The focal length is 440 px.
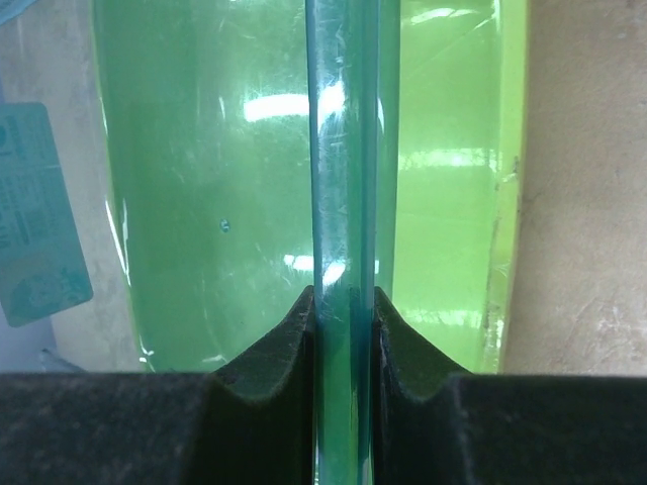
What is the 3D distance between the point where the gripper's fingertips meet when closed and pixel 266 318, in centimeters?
10.8

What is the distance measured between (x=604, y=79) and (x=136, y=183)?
10.08 inches

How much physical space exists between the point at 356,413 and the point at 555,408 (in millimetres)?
82

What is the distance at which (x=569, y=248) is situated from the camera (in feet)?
0.719

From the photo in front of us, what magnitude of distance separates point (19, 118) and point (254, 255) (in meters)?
0.141

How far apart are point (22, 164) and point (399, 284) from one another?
21.6 cm

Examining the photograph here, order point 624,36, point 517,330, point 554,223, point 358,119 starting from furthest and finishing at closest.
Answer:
point 517,330 > point 554,223 > point 624,36 > point 358,119

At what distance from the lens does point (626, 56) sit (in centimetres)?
19.0

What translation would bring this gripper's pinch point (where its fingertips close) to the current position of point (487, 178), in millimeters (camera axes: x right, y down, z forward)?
(78, -51, 74)

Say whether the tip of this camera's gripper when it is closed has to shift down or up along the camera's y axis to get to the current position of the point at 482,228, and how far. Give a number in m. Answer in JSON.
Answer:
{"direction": "up", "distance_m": 0.025}

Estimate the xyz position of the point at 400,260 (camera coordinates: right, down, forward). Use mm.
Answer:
(45, 10, 255)

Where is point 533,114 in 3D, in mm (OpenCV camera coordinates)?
(107, -65, 218)

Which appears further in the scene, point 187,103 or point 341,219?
point 187,103

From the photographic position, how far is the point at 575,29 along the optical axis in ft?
0.655

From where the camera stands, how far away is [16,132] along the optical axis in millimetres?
237

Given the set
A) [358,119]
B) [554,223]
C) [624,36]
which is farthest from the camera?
[554,223]

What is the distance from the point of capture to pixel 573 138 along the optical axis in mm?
209

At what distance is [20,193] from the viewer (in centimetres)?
24.2

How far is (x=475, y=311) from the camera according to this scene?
0.795 ft

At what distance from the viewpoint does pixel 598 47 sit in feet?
0.641

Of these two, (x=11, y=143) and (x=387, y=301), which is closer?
(x=387, y=301)

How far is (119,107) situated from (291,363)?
0.233m

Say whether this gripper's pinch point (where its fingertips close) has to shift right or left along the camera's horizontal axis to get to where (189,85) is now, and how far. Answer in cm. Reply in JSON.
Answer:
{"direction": "left", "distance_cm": 7.8}

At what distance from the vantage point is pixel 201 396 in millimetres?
36

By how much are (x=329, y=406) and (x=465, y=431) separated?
7.9cm

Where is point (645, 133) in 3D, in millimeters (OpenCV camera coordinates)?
(146, -49, 190)

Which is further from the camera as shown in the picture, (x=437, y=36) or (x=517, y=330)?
(x=517, y=330)
